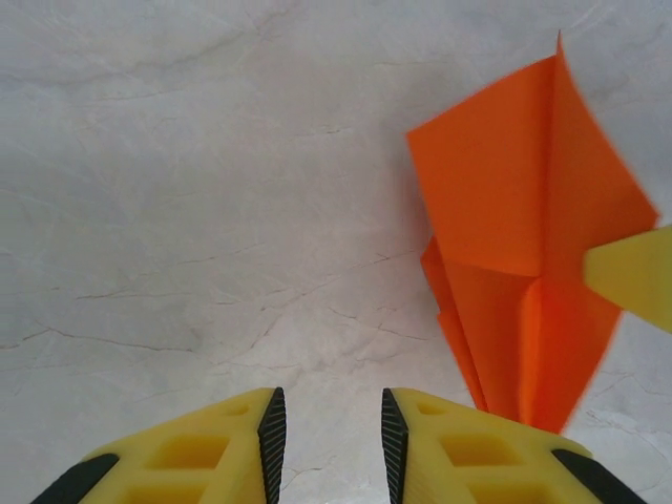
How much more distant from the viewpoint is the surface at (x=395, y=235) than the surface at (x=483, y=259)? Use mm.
Approximately 47mm
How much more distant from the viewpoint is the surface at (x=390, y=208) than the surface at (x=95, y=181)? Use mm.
Approximately 50mm
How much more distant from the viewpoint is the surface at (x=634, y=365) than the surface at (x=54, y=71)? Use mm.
Approximately 83mm
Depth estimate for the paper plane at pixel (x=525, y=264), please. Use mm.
Approximately 187mm
